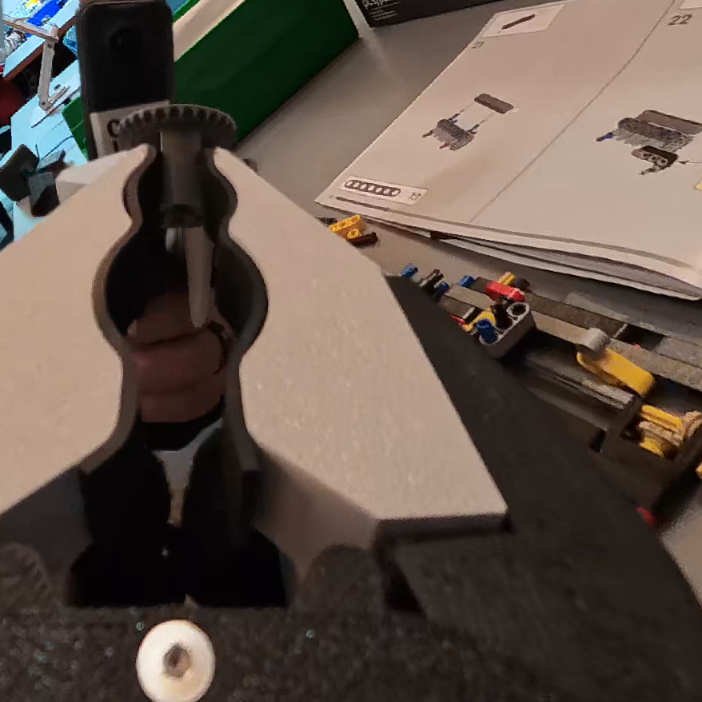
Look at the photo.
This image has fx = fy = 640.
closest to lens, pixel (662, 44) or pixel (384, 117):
Pixel (662, 44)
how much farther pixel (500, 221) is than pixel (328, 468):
250 mm
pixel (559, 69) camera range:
385 mm
